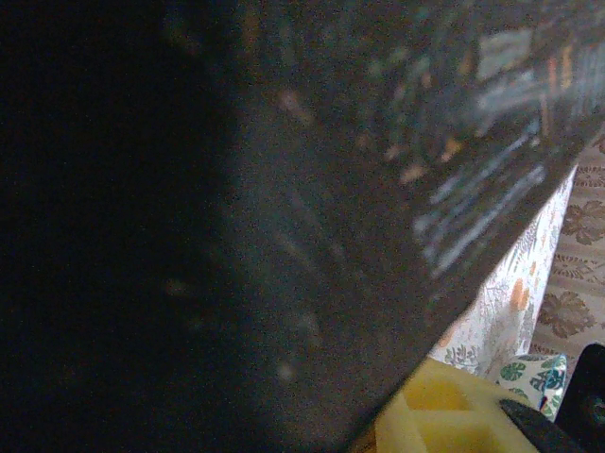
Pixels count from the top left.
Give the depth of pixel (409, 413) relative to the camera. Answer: Roughly 2.4 inches
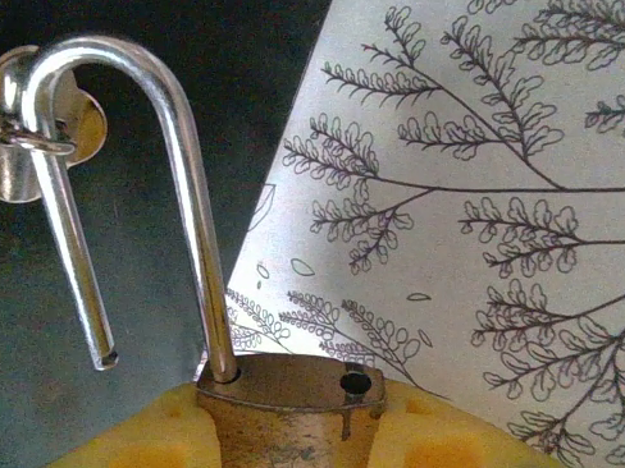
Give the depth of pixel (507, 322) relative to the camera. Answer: Roughly 3.4 inches
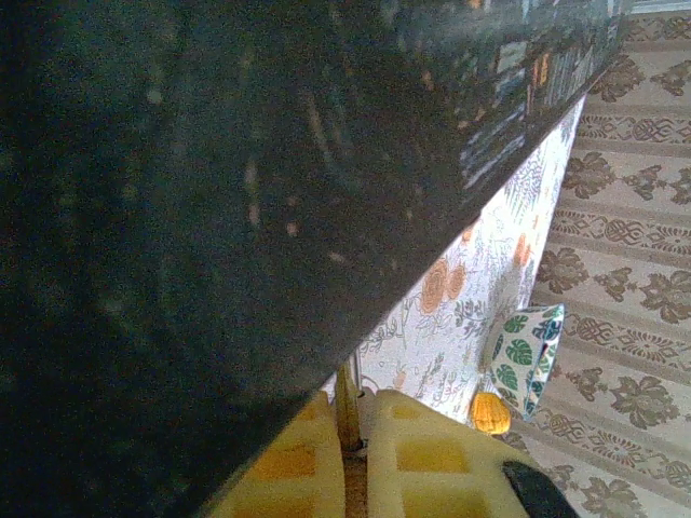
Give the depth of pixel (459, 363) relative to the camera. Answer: Roughly 14.6 inches
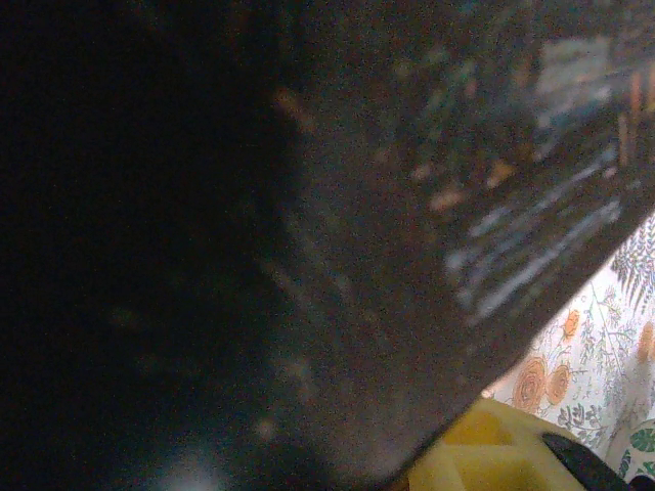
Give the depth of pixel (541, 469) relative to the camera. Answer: Roughly 2.2 inches
